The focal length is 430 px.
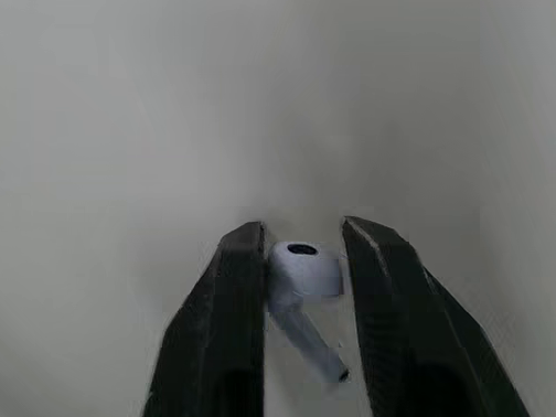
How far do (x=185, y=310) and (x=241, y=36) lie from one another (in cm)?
6.5

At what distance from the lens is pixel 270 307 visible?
0.304 feet

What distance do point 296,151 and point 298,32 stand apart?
0.029 meters

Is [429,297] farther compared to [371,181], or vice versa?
[371,181]

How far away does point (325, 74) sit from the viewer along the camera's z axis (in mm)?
103

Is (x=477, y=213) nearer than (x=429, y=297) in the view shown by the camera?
No

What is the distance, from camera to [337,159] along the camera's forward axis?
0.358 ft

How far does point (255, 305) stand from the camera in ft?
0.228

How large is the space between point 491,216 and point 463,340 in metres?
0.050

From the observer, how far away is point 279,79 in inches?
4.06

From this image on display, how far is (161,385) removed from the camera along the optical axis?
6.2 cm

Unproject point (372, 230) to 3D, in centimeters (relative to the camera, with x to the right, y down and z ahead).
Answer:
(1.9, 0.4, 8.8)

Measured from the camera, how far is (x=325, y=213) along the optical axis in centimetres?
11.2

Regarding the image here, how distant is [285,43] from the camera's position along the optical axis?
10.1cm

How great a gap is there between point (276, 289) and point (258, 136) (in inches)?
1.55

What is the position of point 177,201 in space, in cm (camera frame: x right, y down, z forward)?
(-2.7, -0.2, 11.3)

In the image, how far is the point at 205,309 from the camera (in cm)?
7.1

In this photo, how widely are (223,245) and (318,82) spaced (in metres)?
0.048

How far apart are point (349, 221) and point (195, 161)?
42 mm

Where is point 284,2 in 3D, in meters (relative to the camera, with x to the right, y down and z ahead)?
(0.001, -0.048, 0.098)
